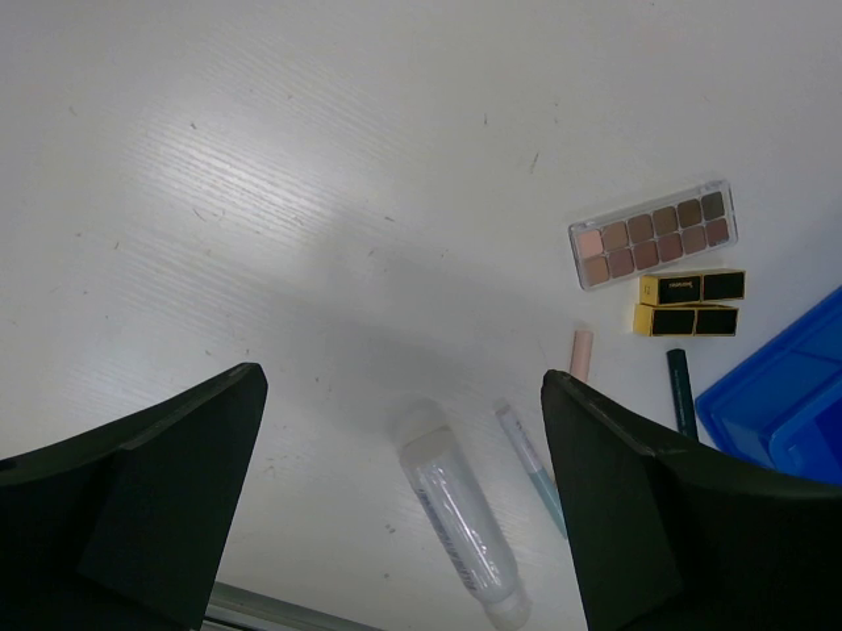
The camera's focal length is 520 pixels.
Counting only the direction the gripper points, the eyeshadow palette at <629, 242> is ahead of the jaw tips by 8.3in.
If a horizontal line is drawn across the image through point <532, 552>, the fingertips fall above it.
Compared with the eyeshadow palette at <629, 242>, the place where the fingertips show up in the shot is lower.
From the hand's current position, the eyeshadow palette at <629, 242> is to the right.
